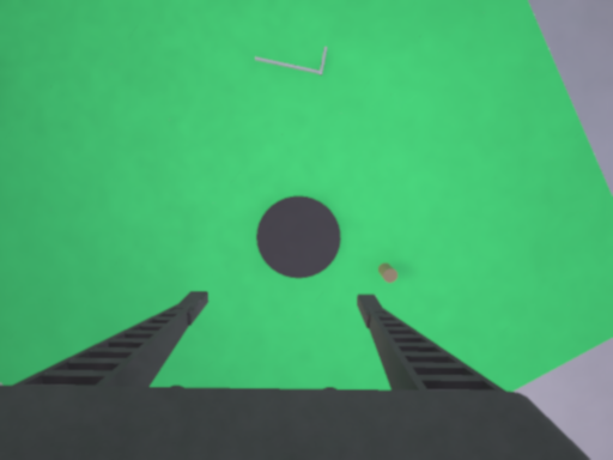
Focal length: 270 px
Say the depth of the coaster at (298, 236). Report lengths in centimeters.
31.9 centimeters or so.
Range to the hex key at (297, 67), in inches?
11.1 inches or so.
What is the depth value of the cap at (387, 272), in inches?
That's 12.2 inches.
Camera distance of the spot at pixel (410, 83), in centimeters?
29.1 centimeters.
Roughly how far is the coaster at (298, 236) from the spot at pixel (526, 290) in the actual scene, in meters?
Somewhere around 0.292 meters.
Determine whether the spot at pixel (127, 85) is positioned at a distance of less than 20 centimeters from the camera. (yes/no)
no
